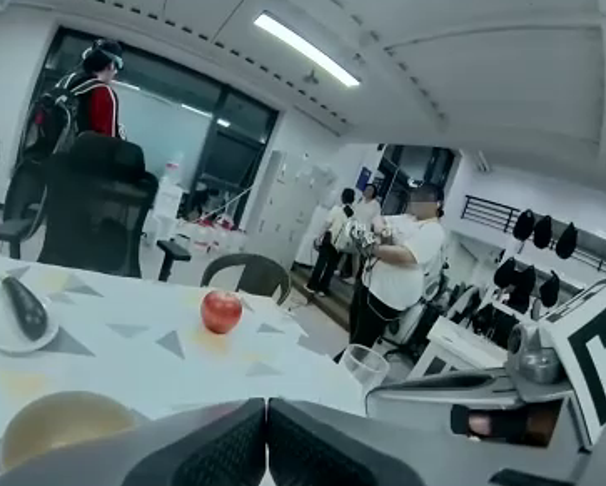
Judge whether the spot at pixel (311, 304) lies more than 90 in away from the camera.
yes
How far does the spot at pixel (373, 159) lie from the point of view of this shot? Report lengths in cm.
I'd say 481.0 cm.
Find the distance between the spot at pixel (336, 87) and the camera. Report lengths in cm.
About 328.0 cm.
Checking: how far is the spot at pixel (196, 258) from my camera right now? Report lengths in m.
About 3.070 m.
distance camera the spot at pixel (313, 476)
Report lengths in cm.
Maybe 6.4 cm.
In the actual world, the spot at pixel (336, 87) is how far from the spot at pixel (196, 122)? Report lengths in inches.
Straight line: 79.4 in.
